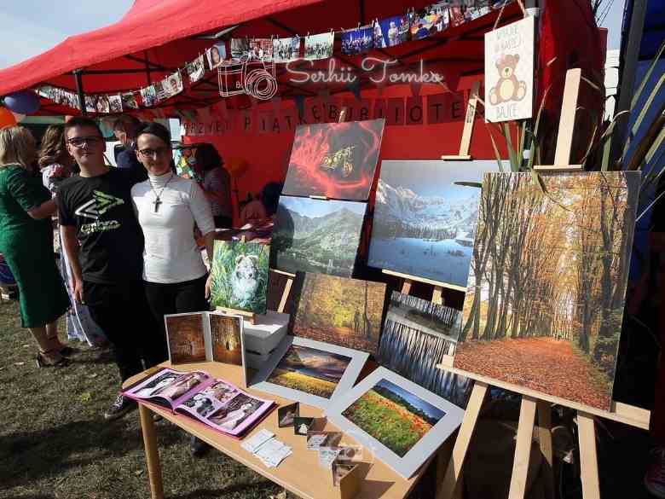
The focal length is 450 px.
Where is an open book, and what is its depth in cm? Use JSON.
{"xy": [203, 400], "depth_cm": 157.8}
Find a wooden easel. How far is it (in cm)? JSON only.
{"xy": [467, 126], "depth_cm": 167.7}
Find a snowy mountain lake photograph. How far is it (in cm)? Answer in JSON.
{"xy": [427, 217], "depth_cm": 179.7}
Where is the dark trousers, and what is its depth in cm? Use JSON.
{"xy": [126, 325], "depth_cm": 224.4}
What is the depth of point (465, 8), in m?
1.732
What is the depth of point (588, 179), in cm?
123.6
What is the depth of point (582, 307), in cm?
124.4
